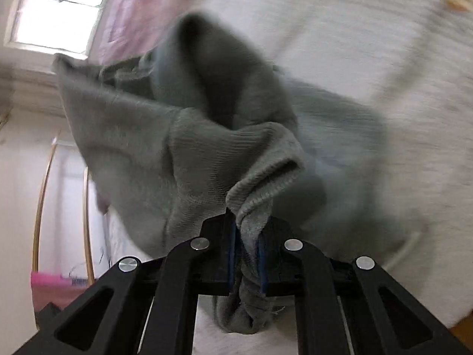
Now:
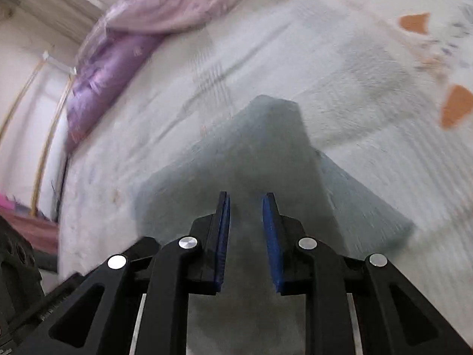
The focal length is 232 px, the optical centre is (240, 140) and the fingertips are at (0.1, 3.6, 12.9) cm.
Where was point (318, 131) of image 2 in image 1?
[273, 44]
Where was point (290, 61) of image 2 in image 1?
[236, 14]
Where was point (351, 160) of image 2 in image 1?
[307, 45]
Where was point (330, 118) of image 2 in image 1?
[277, 30]
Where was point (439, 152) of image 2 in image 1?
out of view
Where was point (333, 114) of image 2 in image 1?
[279, 25]
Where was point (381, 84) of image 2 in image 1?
out of view
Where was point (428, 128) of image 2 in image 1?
out of view
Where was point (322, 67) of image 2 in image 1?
[258, 2]
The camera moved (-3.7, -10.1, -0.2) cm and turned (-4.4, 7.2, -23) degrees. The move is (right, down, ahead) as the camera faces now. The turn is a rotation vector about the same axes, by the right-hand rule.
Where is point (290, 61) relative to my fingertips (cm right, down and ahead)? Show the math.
Same point in image 1: (236, 14)
Lens distortion: too large to triangulate
Depth ≈ 31.6 cm
Right of the camera ≈ 7.2 cm
Down from the camera ≈ -11.5 cm
From the fingertips = (right, down, depth) - fingertips = (7.2, -11.5, 31.6) - (0.1, 3.6, 12.9) = (7.1, -15.1, 18.7) cm
Between the fingers? no
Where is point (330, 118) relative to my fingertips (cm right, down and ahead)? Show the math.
Same point in image 1: (277, 30)
Lens distortion: too large to triangulate
Depth ≈ 24.5 cm
Right of the camera ≈ 10.0 cm
Down from the camera ≈ -2.4 cm
From the fingertips = (right, down, depth) - fingertips = (10.0, -2.4, 24.5) - (0.1, 3.6, 12.9) = (9.9, -6.0, 11.6) cm
Between the fingers? no
